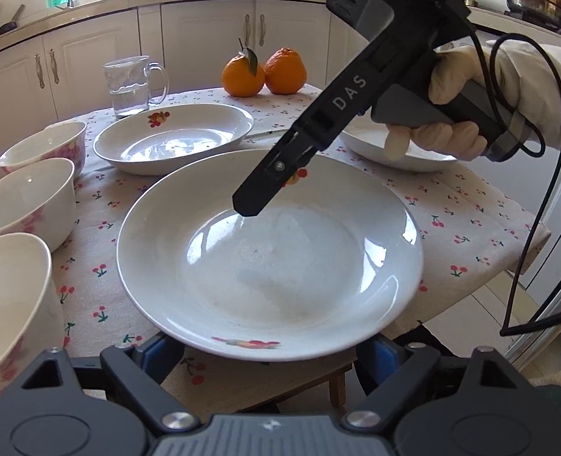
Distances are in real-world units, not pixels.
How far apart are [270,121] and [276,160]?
30.7cm

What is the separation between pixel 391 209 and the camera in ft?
0.62

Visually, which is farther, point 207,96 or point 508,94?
point 207,96

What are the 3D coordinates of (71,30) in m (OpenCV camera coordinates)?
(-0.735, -0.736, 0.779)

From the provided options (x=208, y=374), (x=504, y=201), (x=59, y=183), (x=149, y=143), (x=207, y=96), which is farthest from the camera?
(x=207, y=96)

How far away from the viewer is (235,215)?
0.21 m

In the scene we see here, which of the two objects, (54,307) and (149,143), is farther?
(149,143)

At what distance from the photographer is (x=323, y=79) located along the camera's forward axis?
4.632 ft

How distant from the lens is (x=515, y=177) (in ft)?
2.42

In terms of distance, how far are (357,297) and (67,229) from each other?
21.4cm

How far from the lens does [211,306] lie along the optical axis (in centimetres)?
15.8

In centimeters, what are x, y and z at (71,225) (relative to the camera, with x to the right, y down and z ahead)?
(-16.6, -0.5, 21.1)

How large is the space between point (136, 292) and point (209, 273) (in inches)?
2.09

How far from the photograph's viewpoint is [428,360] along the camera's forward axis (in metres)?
0.08

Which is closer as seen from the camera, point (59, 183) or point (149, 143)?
point (59, 183)

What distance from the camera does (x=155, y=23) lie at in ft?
3.05

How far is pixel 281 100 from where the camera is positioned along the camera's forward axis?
52.8 centimetres

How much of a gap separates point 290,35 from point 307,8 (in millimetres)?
158

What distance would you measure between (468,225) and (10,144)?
1.42 metres

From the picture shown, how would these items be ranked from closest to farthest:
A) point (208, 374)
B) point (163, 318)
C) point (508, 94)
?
point (163, 318) → point (208, 374) → point (508, 94)

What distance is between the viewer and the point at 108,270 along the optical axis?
0.20m

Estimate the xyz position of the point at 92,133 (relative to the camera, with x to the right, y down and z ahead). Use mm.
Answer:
(-286, -150, 406)

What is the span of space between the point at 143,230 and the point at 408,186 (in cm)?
25.4
